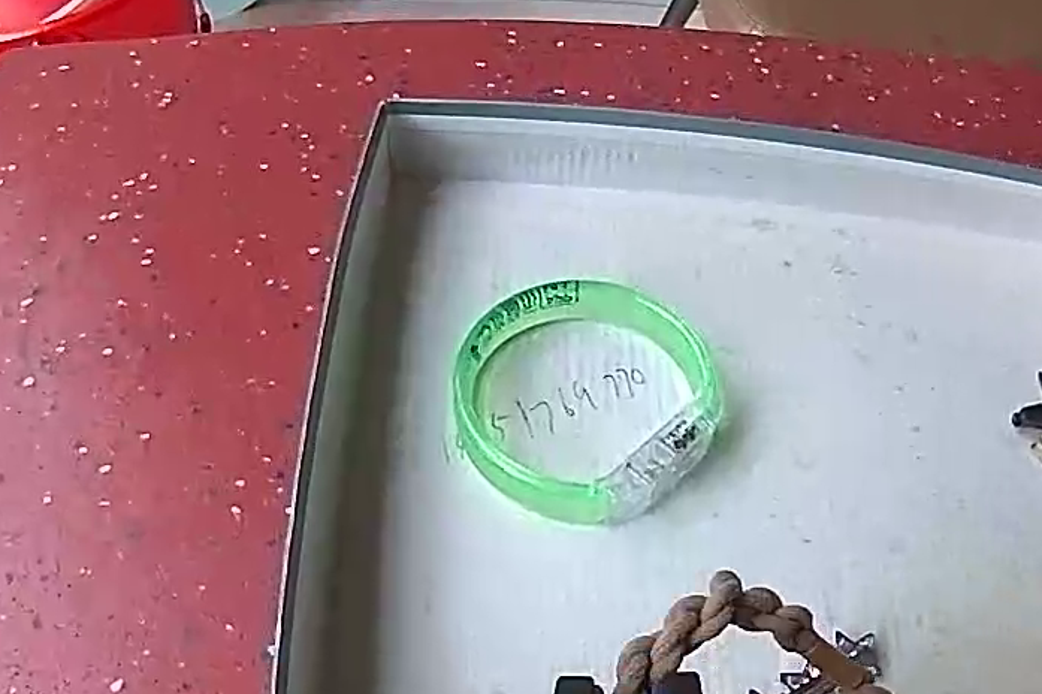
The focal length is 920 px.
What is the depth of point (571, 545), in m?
0.244
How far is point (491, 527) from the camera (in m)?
0.244
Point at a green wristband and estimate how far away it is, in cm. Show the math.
Location: (658, 464)
Opposite edges: (492, 308), (671, 486)
Span in the image = sqrt((671 - 492)^2 + (486 - 308)^2) = 252 px
Real span ≈ 7.4 cm
Distance = focal length * real span / span in the image = 920 * 7.4 / 252 = 27.0 cm
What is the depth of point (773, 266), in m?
0.306
